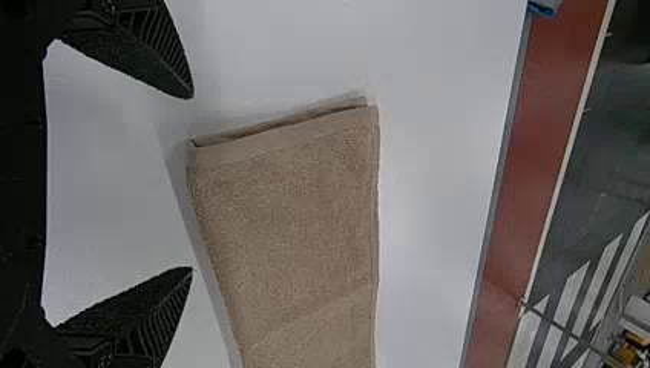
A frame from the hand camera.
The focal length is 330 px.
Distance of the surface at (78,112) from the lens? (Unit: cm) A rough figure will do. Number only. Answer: 19
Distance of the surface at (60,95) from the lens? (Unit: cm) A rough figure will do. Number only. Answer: 18
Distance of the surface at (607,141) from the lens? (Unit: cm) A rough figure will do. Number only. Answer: 296
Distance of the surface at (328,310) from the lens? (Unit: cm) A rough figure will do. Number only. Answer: 37
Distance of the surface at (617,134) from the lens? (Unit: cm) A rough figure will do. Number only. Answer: 302
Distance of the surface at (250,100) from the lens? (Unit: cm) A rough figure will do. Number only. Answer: 24
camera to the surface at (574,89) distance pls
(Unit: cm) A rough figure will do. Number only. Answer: 230
